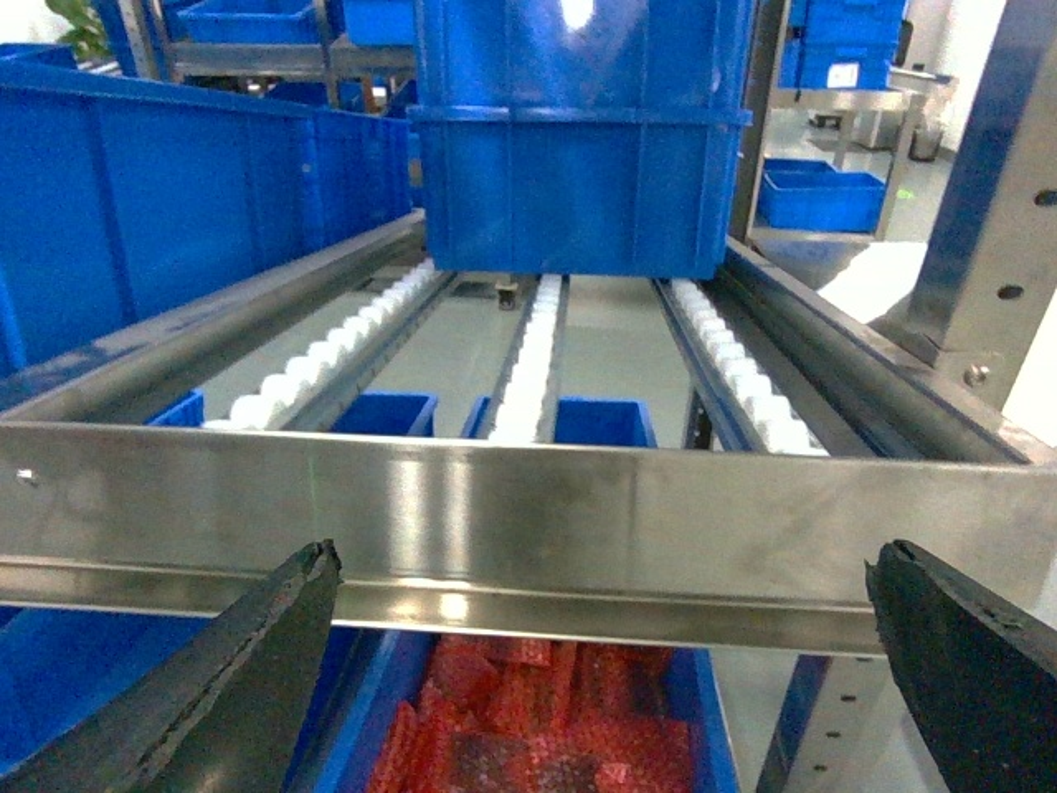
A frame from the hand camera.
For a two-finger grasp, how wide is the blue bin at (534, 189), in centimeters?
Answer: 16.4 centimeters
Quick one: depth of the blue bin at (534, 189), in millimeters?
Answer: 699 millimeters
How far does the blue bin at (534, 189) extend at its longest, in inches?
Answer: 12.7 inches
